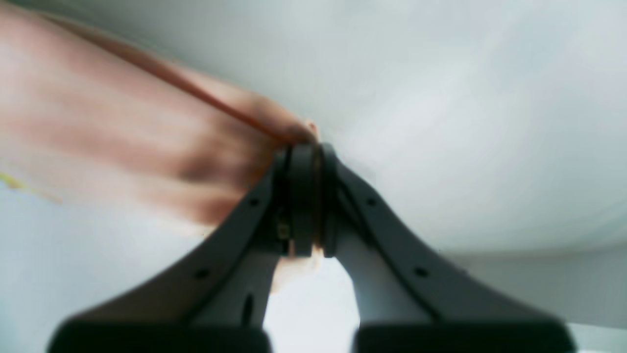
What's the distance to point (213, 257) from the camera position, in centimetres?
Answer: Roughly 6.3 cm from the viewpoint.
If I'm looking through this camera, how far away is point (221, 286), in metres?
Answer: Roughly 0.055 m.
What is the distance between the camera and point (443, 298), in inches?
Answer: 2.0 in.
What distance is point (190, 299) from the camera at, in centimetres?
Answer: Its depth is about 5.0 cm.
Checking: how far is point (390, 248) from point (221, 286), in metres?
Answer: 0.039 m or so.
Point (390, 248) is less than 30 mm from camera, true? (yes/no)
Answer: No
